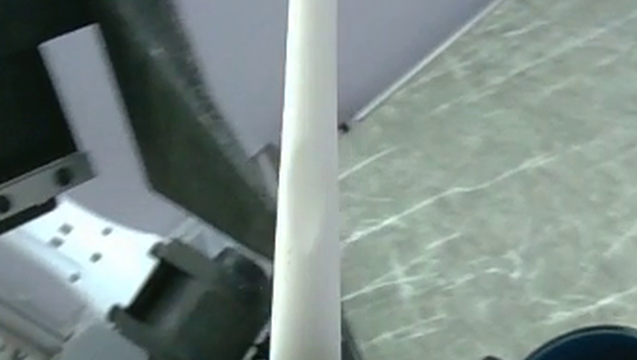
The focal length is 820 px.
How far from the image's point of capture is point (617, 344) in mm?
348

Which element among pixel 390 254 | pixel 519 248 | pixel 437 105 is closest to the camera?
pixel 519 248

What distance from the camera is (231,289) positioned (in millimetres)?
469

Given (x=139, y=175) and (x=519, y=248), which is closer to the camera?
(x=519, y=248)

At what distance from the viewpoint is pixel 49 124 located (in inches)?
9.71

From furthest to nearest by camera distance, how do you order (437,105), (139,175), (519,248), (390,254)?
(139,175) → (437,105) → (390,254) → (519,248)

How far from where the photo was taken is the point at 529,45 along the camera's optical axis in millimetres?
657

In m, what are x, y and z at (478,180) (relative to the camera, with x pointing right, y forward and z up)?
(0.117, 0.594, -0.002)

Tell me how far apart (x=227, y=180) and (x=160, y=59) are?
0.116 feet

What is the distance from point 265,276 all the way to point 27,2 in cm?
29.1

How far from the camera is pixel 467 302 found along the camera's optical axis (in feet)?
1.731

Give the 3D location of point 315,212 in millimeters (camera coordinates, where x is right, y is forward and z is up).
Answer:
(0, 132, -6)

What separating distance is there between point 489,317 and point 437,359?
43 millimetres

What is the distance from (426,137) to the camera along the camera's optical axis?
2.181 ft

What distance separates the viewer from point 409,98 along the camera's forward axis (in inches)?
28.20

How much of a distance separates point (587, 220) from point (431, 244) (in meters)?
0.117

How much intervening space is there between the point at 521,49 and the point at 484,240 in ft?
0.609

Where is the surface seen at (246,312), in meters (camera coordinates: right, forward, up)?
(-0.042, 0.471, -0.077)

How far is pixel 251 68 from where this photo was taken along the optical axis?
0.762m

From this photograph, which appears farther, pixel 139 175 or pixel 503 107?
pixel 139 175

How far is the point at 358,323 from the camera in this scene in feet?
1.900

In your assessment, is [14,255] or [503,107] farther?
[14,255]

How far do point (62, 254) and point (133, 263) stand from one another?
0.164 feet
